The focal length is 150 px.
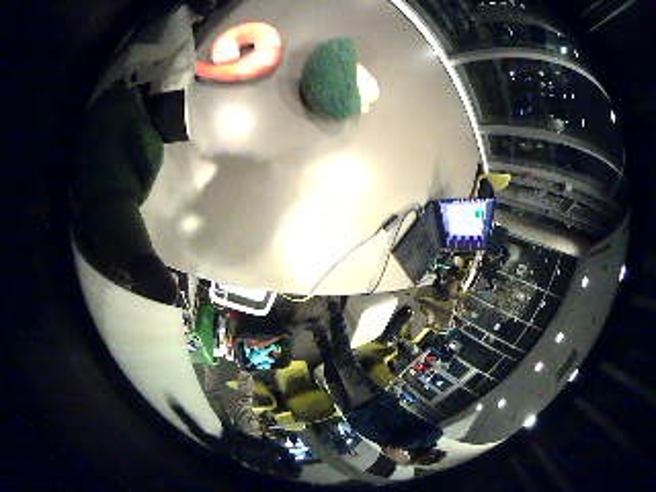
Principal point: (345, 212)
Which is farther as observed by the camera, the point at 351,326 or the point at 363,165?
the point at 351,326

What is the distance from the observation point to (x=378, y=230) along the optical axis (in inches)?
16.94

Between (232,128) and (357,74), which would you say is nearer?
(232,128)

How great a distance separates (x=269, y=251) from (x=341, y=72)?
336 millimetres

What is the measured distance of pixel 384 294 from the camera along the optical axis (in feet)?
4.53

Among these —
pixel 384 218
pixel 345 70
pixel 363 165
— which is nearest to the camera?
pixel 345 70

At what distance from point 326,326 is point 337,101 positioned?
1.87 metres

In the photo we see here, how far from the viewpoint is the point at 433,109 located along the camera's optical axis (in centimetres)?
45.4

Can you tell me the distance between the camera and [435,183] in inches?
21.76

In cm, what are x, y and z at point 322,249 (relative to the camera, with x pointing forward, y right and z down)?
(34.5, -5.9, 10.1)

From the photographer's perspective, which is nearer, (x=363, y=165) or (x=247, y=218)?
(x=247, y=218)

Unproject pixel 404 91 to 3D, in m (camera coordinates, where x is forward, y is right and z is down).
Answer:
(0.368, 0.163, -0.330)

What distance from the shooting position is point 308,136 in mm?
270

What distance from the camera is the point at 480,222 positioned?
1.571 feet

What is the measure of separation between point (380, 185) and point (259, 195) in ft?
0.93

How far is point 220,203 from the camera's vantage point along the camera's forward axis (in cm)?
21.3

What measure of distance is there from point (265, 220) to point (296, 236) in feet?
0.23

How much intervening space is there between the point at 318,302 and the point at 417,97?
1570 mm

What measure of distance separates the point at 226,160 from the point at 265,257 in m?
0.19

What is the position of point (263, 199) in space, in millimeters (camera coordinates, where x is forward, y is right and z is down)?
(253, -151, -9)

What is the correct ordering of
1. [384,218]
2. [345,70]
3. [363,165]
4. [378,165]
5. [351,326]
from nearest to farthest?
[345,70], [363,165], [378,165], [384,218], [351,326]

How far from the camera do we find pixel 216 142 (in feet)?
0.61

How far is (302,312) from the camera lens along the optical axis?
1.18 m
